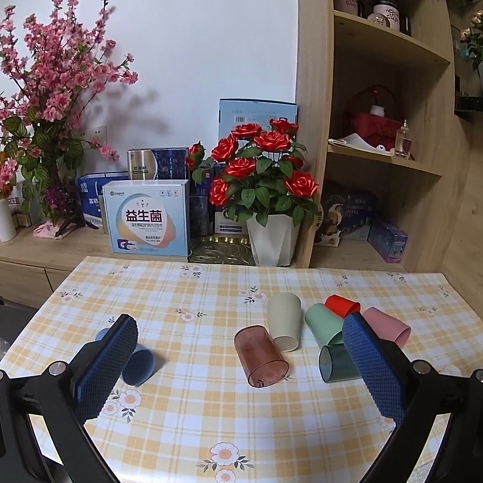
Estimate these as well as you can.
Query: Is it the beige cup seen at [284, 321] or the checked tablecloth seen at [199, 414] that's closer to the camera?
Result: The checked tablecloth.
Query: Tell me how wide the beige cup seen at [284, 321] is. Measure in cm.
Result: 7.1 cm.
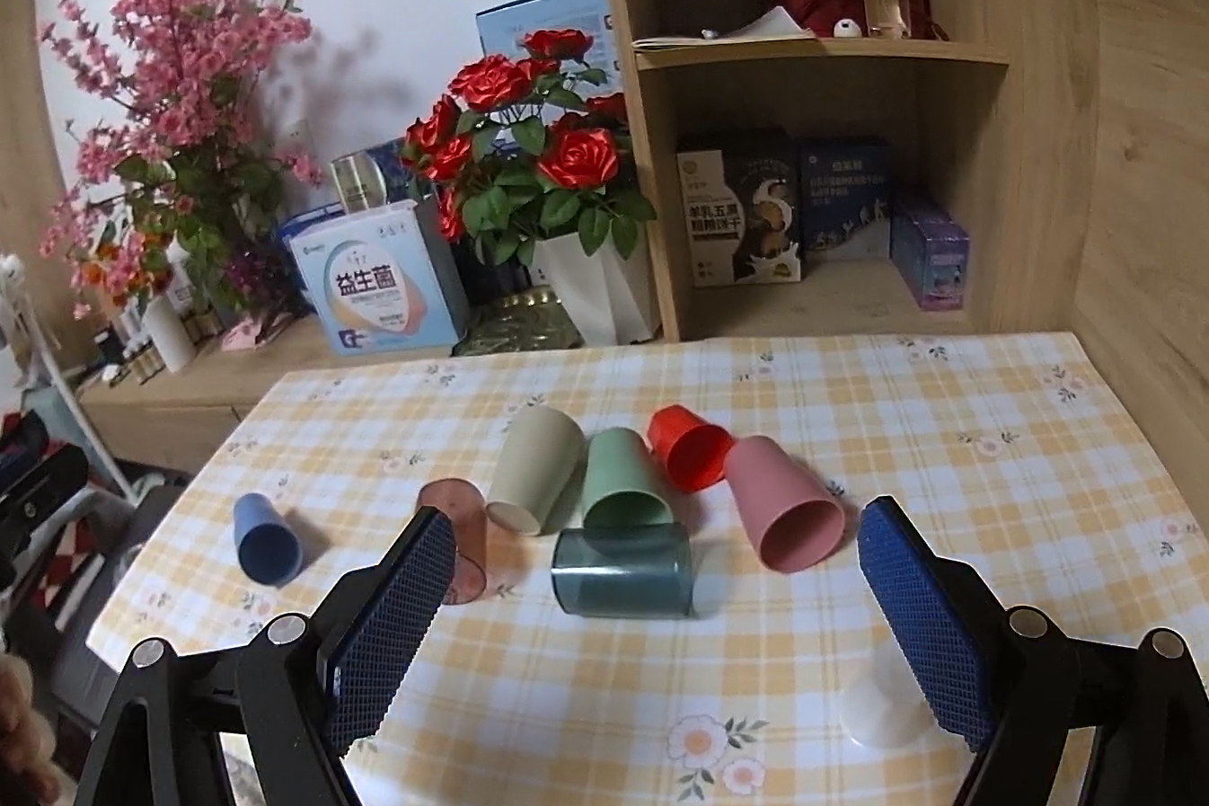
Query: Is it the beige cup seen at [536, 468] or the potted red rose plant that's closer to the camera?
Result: The beige cup.
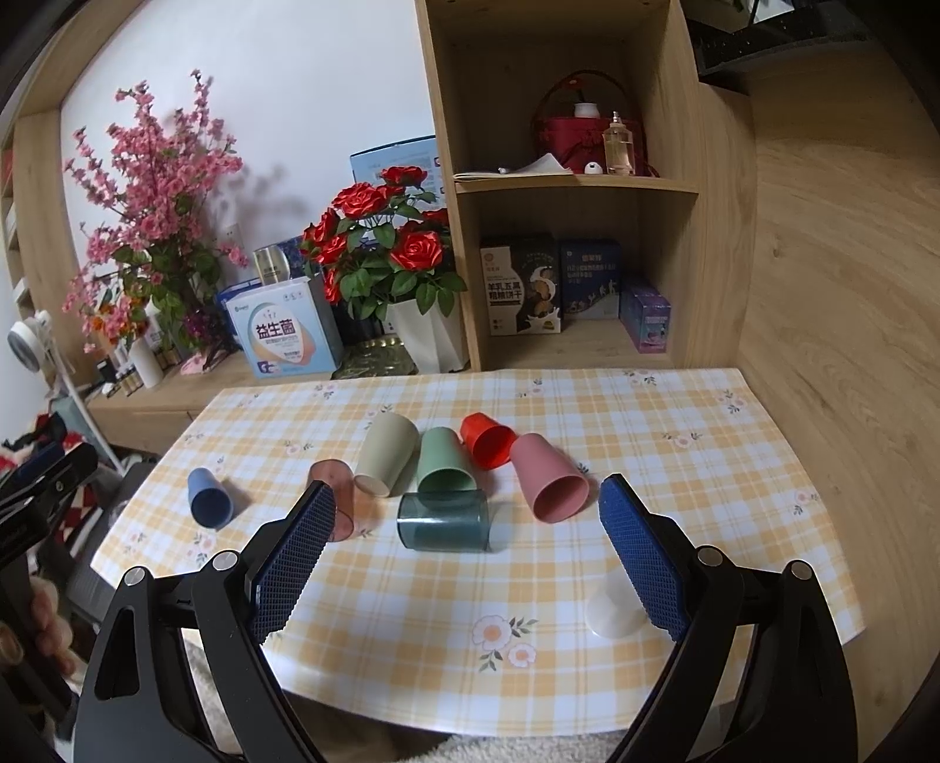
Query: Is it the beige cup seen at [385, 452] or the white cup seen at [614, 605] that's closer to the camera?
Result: The white cup.
